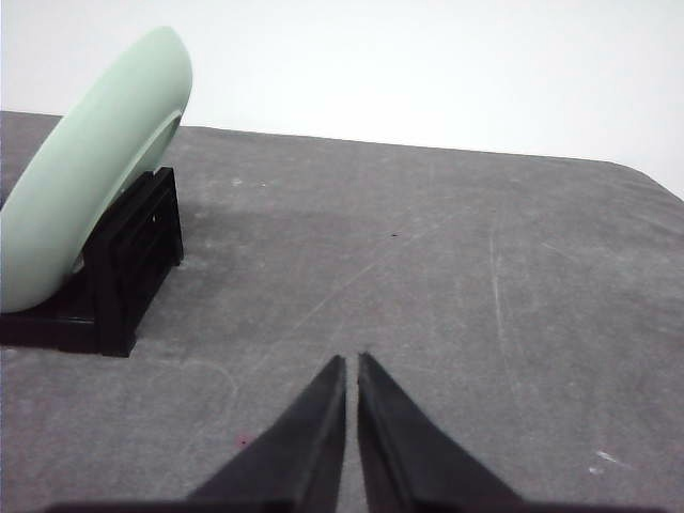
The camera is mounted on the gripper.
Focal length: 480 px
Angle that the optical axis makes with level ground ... 31 degrees
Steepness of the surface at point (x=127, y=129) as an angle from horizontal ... 85 degrees
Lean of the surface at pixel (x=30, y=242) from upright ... 15 degrees
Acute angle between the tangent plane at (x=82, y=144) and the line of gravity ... 6 degrees
